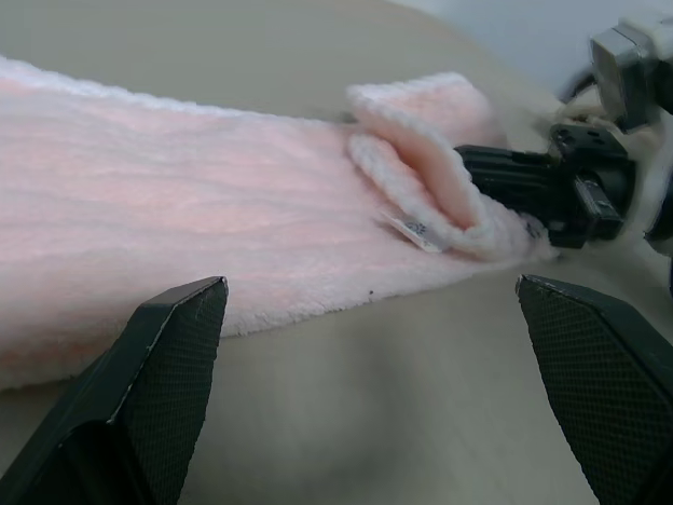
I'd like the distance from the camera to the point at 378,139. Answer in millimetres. 225 millimetres
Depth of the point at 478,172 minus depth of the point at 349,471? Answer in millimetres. 100 millimetres
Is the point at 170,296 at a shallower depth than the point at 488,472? Yes
